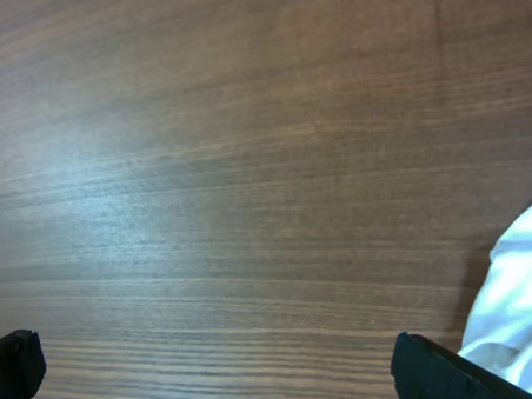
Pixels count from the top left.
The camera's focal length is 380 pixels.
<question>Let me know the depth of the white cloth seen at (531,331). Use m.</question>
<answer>0.187 m</answer>
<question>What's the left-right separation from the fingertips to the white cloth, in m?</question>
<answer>0.155 m to the right</answer>
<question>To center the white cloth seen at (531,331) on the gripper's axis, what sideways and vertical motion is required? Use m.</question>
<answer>0.155 m to the right / 0.061 m down</answer>
